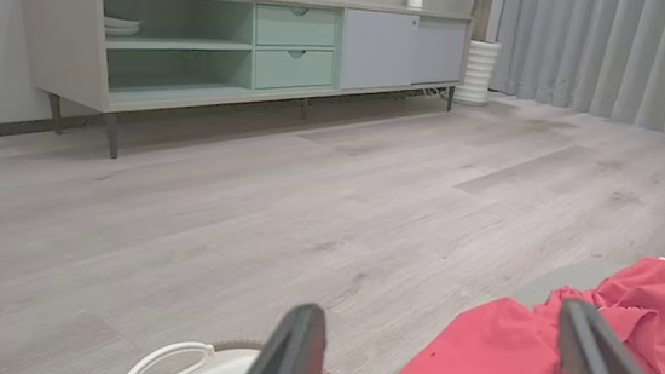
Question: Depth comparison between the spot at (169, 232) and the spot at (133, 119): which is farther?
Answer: The spot at (133, 119)

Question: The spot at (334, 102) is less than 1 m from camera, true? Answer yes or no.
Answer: No

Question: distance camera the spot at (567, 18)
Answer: Roughly 3.92 m

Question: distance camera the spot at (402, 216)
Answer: Roughly 1.71 m

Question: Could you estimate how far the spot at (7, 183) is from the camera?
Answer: Roughly 1.69 m

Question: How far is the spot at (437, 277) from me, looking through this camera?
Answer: Roughly 1.34 m

